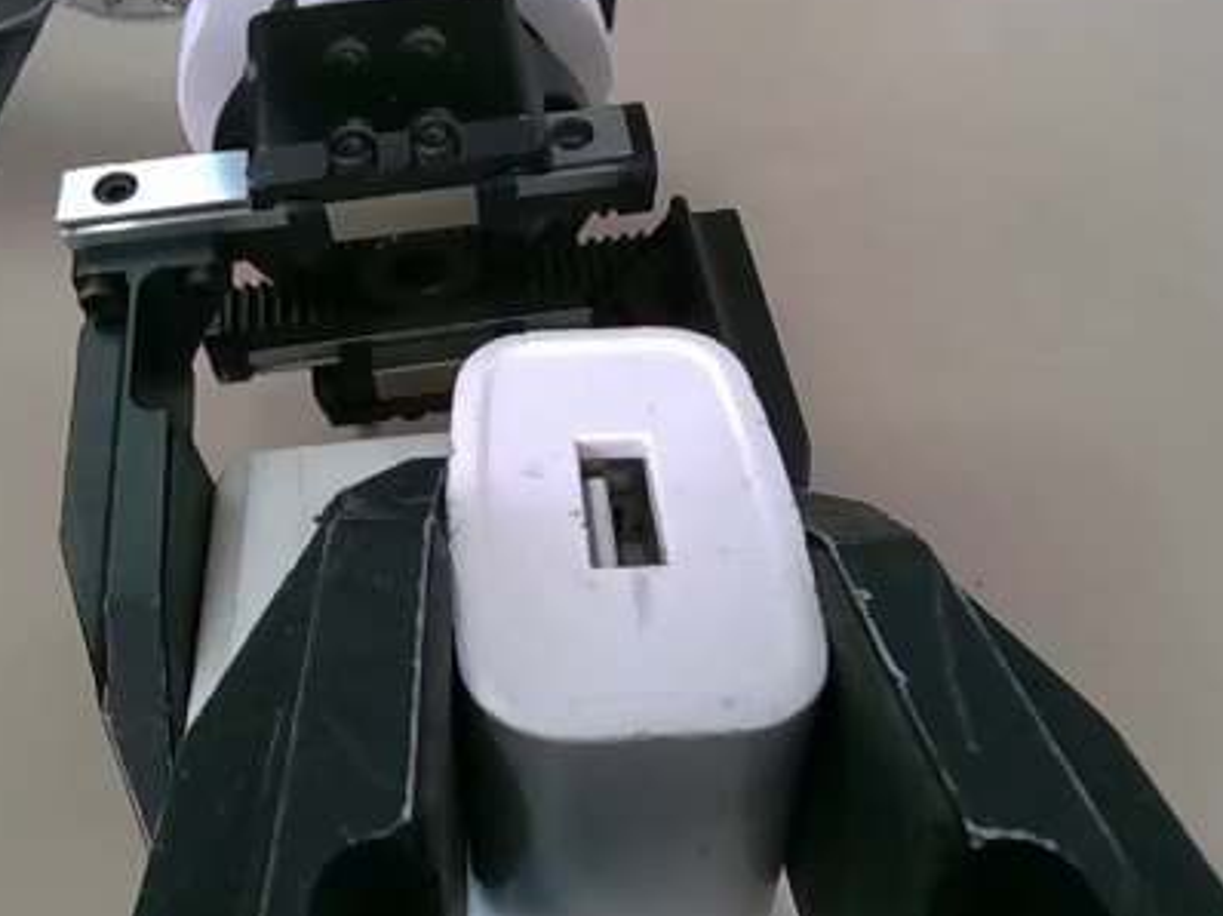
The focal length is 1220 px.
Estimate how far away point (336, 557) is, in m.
0.078
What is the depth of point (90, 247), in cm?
15.0
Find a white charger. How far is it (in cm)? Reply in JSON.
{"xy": [637, 604], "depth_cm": 7.5}
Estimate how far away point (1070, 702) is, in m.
0.067
